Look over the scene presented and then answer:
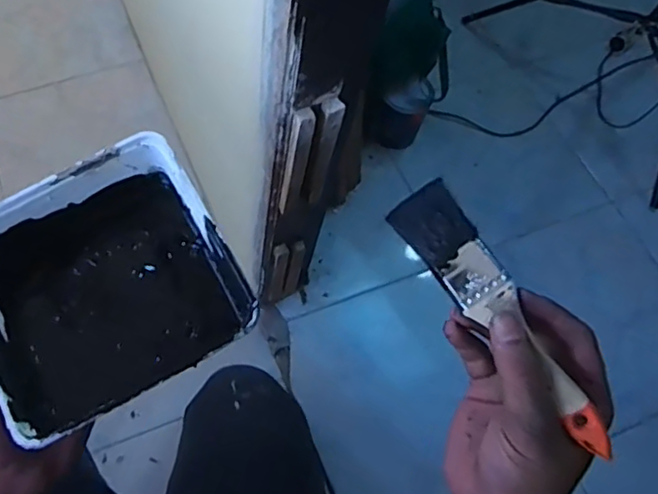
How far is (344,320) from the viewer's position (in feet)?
3.61

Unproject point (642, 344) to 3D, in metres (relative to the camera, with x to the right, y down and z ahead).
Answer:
(0.560, 0.174, 1.141)

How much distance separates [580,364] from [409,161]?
948mm

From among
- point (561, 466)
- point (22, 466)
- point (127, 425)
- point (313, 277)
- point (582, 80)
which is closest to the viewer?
point (561, 466)

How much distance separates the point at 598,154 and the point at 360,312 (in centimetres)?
65.6

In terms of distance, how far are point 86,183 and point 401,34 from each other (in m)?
0.81

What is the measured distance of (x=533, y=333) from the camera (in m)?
0.37

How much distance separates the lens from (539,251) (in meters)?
1.21

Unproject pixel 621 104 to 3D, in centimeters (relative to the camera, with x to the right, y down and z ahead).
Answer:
(65.2, -32.1, 140.3)

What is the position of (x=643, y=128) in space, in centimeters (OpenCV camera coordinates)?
(67.0, -25.7, 134.9)

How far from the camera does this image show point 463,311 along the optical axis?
1.221 feet

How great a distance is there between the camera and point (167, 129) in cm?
124.0

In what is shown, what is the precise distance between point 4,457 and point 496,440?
35.1 cm

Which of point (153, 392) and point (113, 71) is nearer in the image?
point (153, 392)

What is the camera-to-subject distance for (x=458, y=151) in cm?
130.8

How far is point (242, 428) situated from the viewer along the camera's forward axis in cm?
79.3

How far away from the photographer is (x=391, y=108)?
3.899 ft

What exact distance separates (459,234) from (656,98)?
1.24 metres

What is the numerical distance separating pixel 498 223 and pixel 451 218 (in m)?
0.90

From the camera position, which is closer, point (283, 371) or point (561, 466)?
point (561, 466)

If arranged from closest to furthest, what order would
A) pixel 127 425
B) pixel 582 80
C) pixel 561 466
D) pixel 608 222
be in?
pixel 561 466, pixel 127 425, pixel 608 222, pixel 582 80

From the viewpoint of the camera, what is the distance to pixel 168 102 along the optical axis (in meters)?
1.24
